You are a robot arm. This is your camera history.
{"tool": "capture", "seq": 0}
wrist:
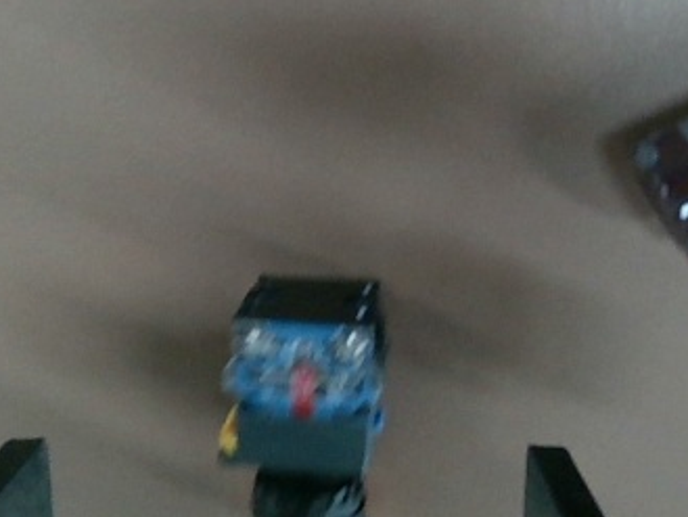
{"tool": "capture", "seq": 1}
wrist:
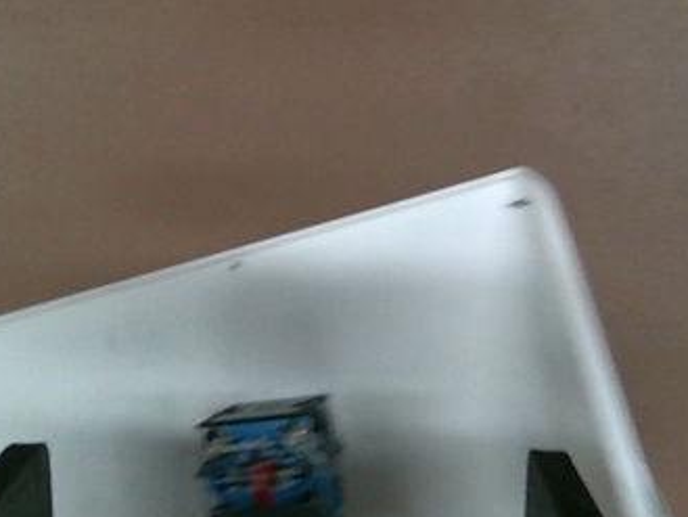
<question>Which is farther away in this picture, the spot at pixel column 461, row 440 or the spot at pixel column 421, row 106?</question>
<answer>spot at pixel column 421, row 106</answer>
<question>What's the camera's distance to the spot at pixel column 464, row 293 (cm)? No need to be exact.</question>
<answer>25</answer>
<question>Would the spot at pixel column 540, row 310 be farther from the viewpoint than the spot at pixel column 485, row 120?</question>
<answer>no</answer>
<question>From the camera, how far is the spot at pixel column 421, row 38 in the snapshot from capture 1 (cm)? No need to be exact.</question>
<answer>44</answer>
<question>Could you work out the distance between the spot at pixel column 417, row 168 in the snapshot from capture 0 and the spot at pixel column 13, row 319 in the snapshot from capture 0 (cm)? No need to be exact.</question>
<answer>12</answer>
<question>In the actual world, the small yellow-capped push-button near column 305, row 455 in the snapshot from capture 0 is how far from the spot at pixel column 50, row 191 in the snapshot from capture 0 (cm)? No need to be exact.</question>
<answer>9</answer>
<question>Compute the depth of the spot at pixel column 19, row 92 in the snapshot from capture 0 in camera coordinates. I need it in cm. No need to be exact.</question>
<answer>20</answer>
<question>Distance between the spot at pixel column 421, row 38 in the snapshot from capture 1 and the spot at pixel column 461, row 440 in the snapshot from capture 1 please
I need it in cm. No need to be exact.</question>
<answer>25</answer>
